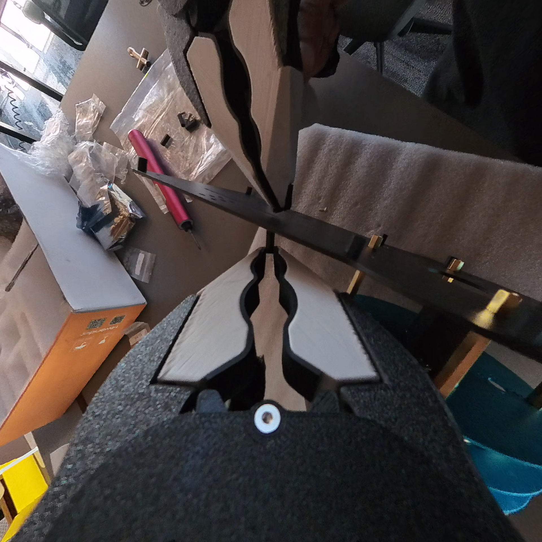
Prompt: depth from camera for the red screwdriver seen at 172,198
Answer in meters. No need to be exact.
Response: 0.28m.

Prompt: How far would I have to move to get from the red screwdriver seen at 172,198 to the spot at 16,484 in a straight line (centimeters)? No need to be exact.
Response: 148cm.

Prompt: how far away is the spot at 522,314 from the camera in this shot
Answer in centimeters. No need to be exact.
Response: 7cm.

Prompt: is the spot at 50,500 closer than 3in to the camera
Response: Yes.

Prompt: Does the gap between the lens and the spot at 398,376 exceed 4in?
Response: No.

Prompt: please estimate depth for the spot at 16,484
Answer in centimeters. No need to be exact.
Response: 93cm.

